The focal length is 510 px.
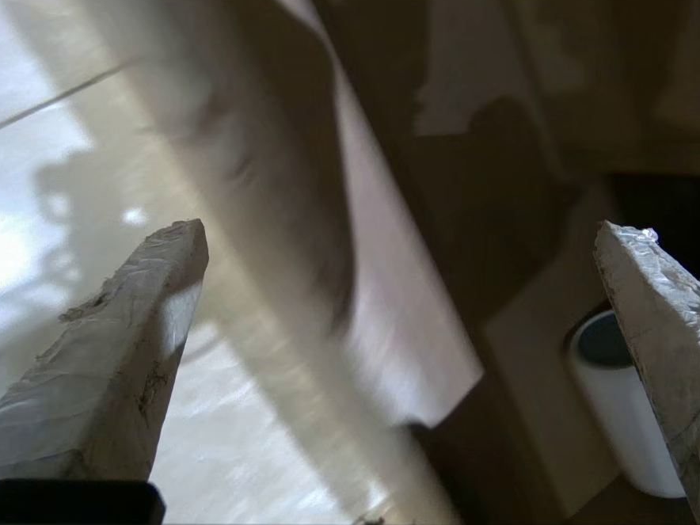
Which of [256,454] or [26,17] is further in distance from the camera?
[256,454]

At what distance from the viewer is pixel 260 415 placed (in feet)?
1.795

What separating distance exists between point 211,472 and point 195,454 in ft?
0.093

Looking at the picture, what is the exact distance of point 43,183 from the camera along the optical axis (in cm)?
44.7

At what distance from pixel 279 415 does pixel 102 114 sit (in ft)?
1.127

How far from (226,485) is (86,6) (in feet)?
1.565

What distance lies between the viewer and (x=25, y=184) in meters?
0.442

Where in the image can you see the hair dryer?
[618, 401]

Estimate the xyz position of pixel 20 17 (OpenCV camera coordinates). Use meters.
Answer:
(-0.270, -0.201, 0.423)

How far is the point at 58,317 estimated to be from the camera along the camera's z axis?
1.538 ft

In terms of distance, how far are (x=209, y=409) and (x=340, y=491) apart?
0.190 metres

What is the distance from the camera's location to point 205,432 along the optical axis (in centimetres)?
52.8

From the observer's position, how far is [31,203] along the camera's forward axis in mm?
446

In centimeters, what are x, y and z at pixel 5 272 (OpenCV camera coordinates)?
(-29.9, 0.9, 44.7)

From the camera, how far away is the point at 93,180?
0.459 m

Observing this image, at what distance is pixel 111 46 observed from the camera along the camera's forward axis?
44.9cm
